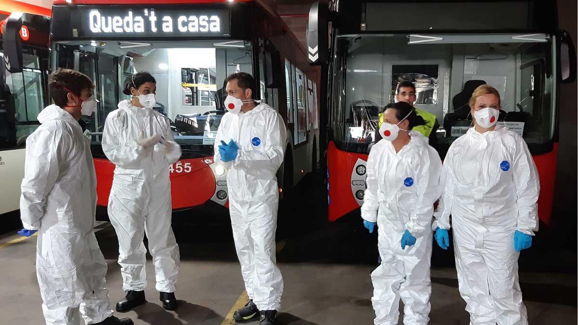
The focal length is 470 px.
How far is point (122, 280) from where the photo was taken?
15.4 ft

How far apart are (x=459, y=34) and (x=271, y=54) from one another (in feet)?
6.53

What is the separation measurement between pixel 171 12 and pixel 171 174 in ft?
5.61

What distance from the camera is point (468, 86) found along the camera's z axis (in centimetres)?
498

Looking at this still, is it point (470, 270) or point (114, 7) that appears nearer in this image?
point (470, 270)

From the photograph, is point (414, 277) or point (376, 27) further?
point (376, 27)

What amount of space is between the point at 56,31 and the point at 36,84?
212 cm

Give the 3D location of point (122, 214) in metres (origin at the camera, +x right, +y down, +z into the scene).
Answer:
(-1.37, 0.43, 3.87)

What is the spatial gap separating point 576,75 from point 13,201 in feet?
22.7

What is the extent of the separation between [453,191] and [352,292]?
1660 millimetres

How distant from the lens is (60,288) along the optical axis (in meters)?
3.09

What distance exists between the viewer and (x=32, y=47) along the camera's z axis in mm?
6449

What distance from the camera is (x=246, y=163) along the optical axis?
341cm

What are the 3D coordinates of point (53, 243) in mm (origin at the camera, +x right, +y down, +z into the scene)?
(-1524, 526, 3043)

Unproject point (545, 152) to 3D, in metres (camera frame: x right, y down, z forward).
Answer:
(2.48, -0.10, 4.55)

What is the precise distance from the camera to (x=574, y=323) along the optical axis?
3775 mm

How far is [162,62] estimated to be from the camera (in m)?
5.32

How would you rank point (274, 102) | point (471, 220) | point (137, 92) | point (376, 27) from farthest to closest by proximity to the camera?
1. point (274, 102)
2. point (376, 27)
3. point (137, 92)
4. point (471, 220)

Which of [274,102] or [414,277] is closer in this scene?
[414,277]

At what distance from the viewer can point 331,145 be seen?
195 inches

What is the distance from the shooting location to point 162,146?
3879 millimetres

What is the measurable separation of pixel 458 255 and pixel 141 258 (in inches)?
100

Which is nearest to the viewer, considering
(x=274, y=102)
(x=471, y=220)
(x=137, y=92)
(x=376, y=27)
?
(x=471, y=220)
